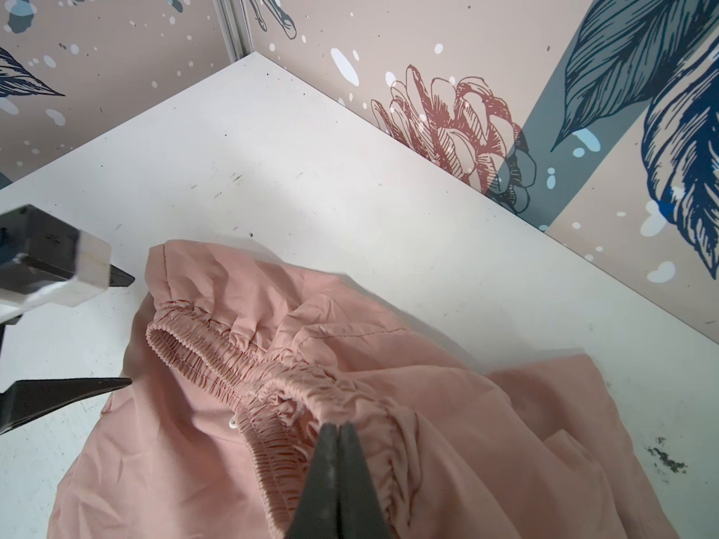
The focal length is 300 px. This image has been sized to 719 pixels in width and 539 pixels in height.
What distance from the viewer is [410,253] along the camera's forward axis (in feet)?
1.228

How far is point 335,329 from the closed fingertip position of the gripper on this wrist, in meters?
0.197

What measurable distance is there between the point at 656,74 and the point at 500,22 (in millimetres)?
140

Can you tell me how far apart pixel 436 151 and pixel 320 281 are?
10.24 inches

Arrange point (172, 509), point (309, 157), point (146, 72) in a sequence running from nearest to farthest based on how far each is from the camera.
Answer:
point (172, 509), point (309, 157), point (146, 72)

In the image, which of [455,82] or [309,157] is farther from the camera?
[309,157]

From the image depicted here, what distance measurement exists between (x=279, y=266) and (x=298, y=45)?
15.59 inches

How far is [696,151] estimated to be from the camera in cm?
28.0

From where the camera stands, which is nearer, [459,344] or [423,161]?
[459,344]

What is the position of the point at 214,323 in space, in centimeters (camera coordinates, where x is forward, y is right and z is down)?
(28.1, -13.9, 4.8)

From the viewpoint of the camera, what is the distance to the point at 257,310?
0.294m

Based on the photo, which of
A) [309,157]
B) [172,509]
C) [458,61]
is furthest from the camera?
[309,157]

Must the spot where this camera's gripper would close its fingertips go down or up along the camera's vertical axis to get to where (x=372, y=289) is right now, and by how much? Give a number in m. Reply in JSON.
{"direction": "up", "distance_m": 0.027}

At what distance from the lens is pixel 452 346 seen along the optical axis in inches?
12.79

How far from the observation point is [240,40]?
580 millimetres

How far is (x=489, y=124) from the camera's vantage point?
0.382 meters

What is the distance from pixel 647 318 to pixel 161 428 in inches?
19.44

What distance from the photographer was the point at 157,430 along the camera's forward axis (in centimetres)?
24.7

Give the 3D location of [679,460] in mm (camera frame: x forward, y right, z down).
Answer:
(289, 279, 156)

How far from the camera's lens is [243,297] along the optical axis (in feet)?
0.990

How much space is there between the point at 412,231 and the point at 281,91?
13.47 inches

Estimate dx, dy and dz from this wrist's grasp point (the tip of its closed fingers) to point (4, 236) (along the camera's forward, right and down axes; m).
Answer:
(0.037, -0.162, -0.064)

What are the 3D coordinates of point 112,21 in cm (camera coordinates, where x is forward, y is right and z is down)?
(43.8, -38.7, -36.4)

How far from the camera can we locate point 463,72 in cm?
36.5

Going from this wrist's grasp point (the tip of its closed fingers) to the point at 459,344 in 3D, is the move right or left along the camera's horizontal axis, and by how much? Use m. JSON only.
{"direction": "right", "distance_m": 0.111}

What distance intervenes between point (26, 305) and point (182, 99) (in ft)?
1.568
